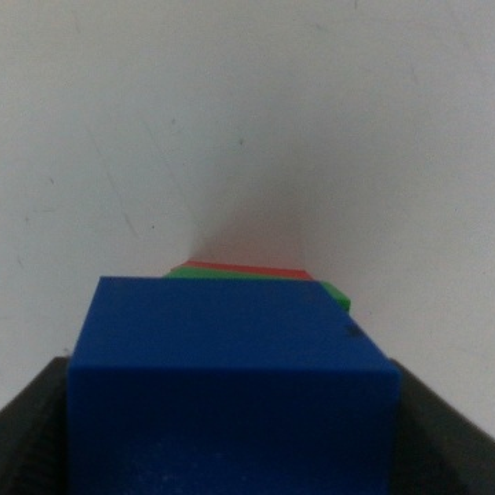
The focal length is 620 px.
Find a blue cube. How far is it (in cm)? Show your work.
Position in the image: (233, 385)
Endpoints: (68, 386), (399, 386)
Size in pixels = 399 - 68 = 331 px
Physical size ≈ 5.7 cm
Depth = focal length · physical size / size in pixels = 620 · 5.7 / 331 = 10.7 cm
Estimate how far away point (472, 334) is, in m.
0.248
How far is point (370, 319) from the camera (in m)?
0.251
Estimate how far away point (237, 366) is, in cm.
11.3
